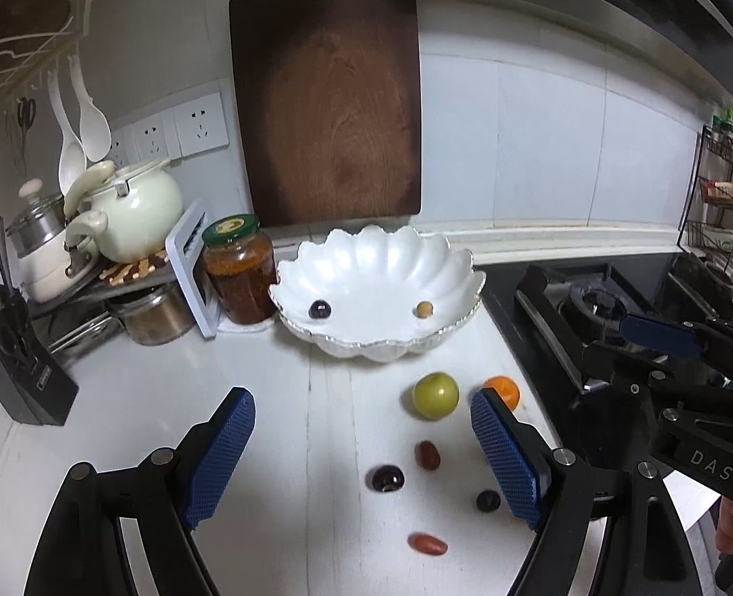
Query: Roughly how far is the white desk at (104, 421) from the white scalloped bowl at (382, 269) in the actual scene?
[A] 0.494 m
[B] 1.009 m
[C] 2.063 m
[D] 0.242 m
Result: A
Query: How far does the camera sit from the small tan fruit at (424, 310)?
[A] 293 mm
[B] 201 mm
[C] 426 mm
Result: C
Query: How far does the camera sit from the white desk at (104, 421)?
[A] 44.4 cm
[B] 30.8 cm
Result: B
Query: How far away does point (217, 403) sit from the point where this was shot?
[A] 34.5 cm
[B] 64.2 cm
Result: A
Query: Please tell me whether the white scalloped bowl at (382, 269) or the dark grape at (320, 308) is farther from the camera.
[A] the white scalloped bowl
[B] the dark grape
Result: A
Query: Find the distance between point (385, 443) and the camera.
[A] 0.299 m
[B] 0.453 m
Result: A
